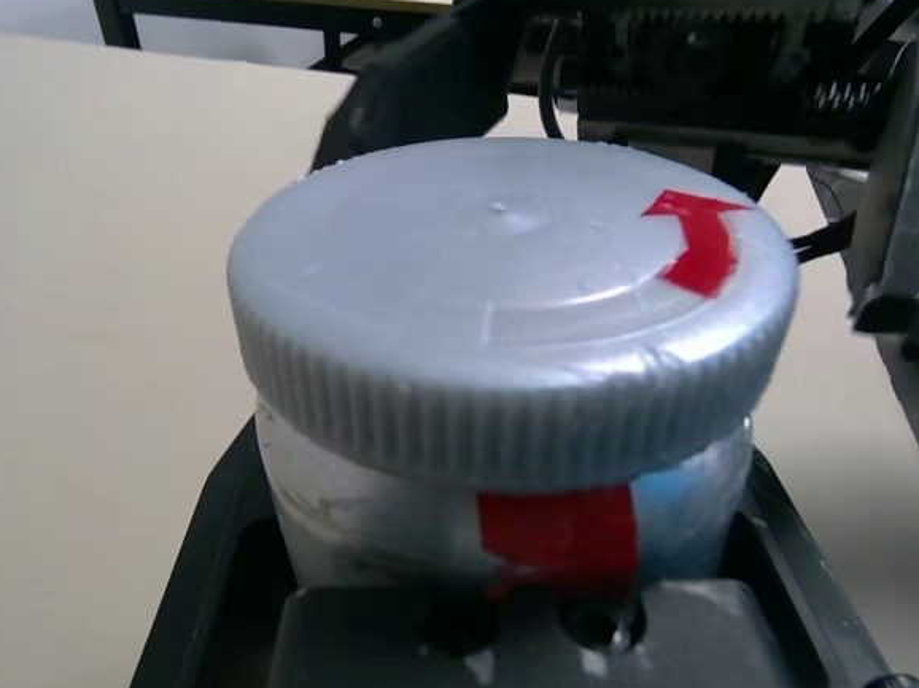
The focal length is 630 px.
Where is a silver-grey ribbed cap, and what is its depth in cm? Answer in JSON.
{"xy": [493, 313], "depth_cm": 5.7}
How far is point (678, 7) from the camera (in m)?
0.137
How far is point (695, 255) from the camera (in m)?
0.066
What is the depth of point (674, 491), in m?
0.064
